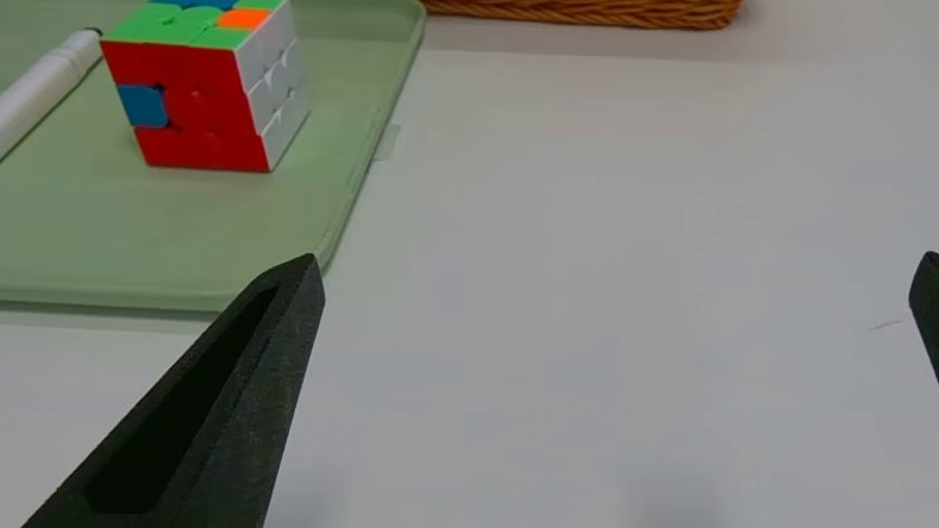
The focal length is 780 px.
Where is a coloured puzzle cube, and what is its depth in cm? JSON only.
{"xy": [205, 55], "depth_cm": 28.7}
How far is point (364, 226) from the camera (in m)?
0.301
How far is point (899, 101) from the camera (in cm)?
39.1
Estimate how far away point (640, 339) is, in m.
0.260
